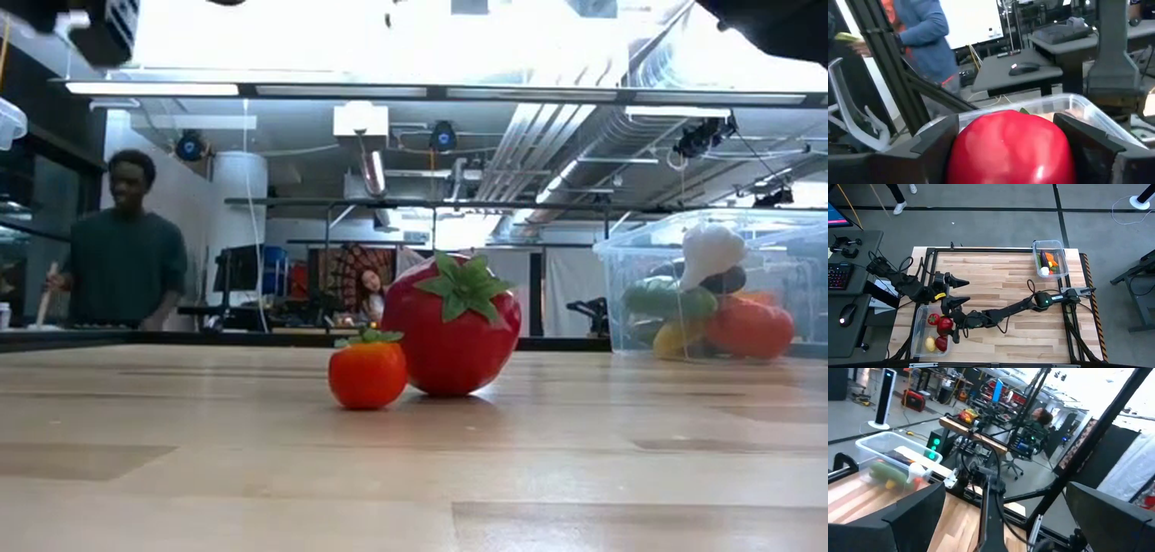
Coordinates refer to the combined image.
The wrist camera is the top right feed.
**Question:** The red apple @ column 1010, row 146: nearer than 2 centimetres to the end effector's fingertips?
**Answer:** no

